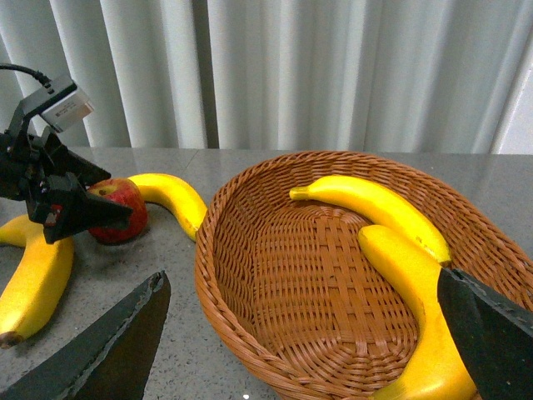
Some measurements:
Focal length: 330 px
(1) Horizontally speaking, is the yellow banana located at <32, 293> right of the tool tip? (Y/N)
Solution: N
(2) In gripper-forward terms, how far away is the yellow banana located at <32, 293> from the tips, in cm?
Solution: 11.9cm
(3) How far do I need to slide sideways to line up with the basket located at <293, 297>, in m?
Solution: Right 0.015m
